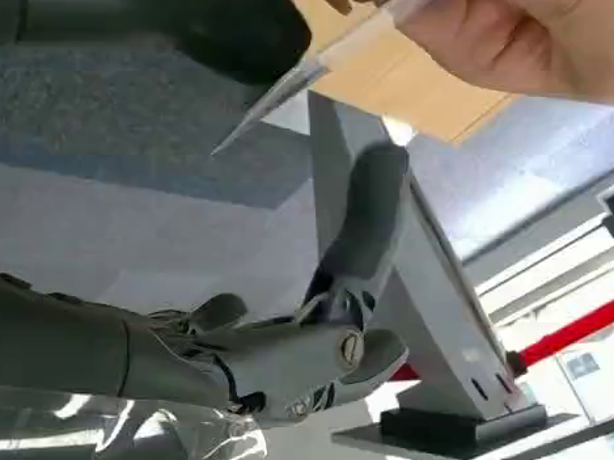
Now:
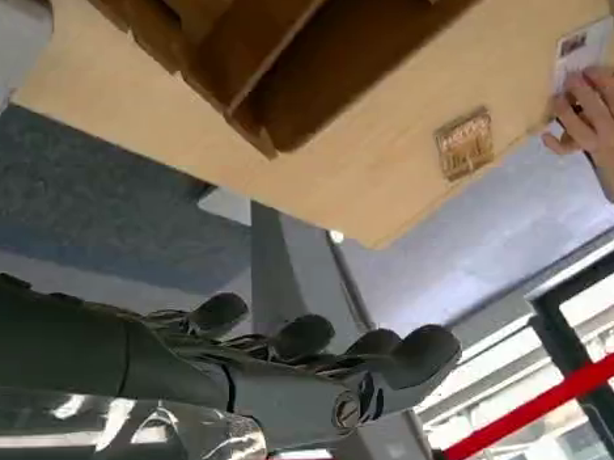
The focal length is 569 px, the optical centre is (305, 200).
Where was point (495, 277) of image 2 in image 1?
[566, 176]
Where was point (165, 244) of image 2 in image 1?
[225, 158]
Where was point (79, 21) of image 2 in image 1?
out of view
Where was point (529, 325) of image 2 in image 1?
[603, 225]
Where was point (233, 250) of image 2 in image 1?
[295, 161]
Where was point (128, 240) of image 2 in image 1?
[188, 156]
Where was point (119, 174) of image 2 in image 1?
[173, 89]
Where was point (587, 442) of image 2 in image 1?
out of view
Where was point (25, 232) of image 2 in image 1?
[87, 153]
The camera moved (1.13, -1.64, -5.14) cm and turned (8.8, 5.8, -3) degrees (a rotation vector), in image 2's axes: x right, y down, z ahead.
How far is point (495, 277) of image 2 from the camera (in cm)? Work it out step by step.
In image 1: (566, 176)
Lens distortion: small
Corrected for the turn = (566, 176) rotated by (-8.8, -5.8, 3) degrees = (499, 275)
Disparity in x = 499 - 495 = 4 px, too small to triangulate
Depth by eye ~ 325.9 cm
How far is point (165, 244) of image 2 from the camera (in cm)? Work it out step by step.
In image 1: (225, 158)
Lens distortion: small
Corrected for the turn = (225, 158) rotated by (-8.8, -5.8, 3) degrees = (165, 240)
Disparity in y = 240 - 244 = -4 px, too small to triangulate
Depth by eye ~ 198.8 cm
